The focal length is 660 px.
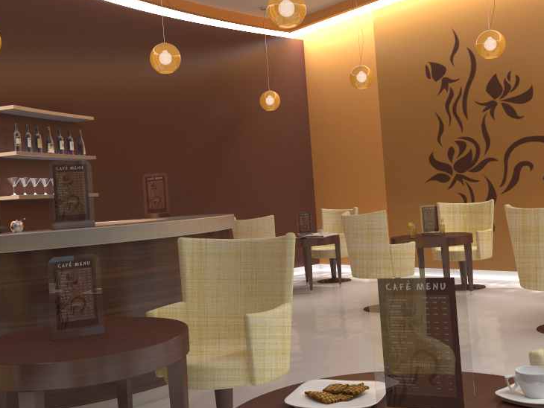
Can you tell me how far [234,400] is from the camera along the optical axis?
400 centimetres

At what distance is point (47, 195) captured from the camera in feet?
22.1

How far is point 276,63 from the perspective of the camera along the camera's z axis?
10428mm

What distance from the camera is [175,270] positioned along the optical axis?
4239 millimetres

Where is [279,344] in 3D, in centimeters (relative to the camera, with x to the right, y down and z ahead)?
(4, 66, 311)

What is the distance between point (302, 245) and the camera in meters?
8.21

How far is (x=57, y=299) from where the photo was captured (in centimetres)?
271

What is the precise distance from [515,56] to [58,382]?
7.18 m

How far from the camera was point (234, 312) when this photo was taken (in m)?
3.59

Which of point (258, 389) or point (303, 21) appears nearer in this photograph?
point (258, 389)

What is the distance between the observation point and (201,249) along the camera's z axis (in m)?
3.63

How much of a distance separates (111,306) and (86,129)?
4.25m

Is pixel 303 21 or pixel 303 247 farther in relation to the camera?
pixel 303 21

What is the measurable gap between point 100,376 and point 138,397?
1.82 m

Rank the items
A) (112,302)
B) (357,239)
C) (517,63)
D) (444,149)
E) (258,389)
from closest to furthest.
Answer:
(112,302) < (258,389) < (357,239) < (517,63) < (444,149)

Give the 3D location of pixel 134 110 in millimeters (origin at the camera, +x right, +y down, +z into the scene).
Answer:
(-1757, -1196, 8424)

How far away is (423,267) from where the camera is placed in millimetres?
7617

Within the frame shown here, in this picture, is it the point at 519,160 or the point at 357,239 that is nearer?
the point at 357,239

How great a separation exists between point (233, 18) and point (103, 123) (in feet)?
9.29

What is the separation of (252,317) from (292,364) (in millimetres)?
1916

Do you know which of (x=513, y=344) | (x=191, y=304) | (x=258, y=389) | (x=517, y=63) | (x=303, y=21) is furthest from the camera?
(x=303, y=21)

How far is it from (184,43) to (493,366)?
645cm

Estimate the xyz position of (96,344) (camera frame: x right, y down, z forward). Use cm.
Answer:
(-67, 54, 256)
